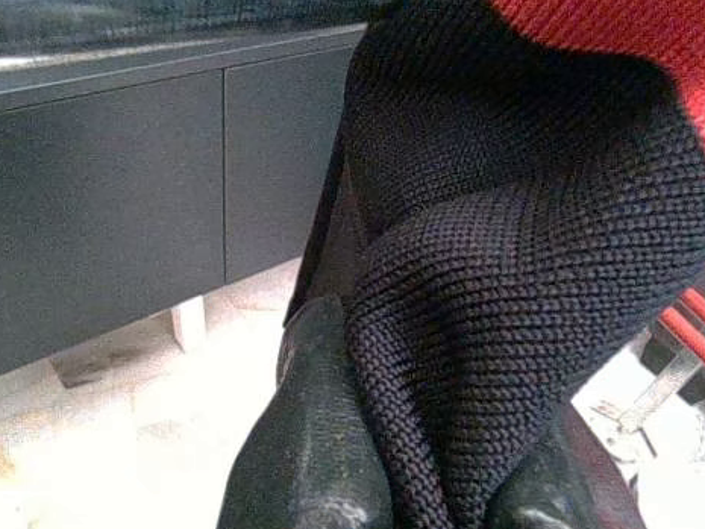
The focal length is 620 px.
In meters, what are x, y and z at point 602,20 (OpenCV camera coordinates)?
(0.025, -0.024, 0.061)

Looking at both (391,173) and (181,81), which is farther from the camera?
(181,81)

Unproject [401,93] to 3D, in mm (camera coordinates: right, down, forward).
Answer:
(7, -24, 85)

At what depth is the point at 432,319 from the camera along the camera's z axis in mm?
61

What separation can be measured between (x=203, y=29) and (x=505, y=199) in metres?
0.043

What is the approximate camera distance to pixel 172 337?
1.009m

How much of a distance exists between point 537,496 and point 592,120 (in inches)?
1.51

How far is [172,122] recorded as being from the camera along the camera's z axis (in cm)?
59.5

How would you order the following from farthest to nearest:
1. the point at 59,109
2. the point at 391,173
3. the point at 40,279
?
the point at 40,279 → the point at 59,109 → the point at 391,173

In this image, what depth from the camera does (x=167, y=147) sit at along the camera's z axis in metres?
0.611

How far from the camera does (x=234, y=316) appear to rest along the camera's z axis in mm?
1060

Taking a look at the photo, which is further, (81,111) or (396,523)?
(81,111)

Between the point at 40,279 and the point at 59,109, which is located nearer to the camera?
the point at 59,109

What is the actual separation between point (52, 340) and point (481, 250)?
0.727 metres

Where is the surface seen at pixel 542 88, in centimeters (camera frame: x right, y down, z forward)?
(2.1, -2.0, 6.9)

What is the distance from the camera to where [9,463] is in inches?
32.82

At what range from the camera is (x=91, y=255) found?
0.642m

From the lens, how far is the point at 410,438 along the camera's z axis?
6.1cm

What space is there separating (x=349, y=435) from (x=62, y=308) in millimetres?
683

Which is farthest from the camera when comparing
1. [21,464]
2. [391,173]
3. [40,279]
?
[21,464]

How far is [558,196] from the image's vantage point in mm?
61
